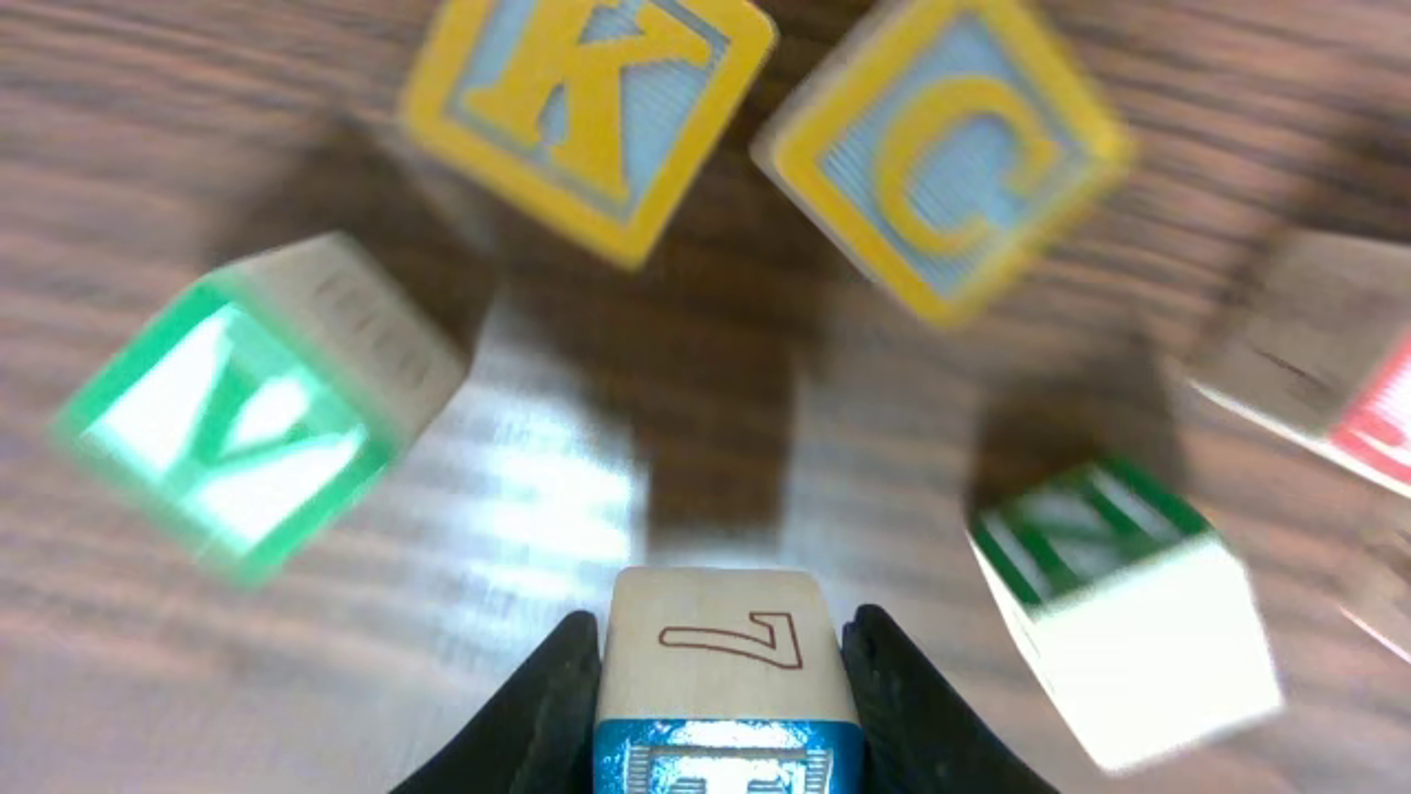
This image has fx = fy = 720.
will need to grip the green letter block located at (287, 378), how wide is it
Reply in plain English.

The green letter block located at (287, 378) measures 3.0 cm across.

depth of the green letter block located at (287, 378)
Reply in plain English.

The distance between the lens and the green letter block located at (287, 378) is 8.4 cm.

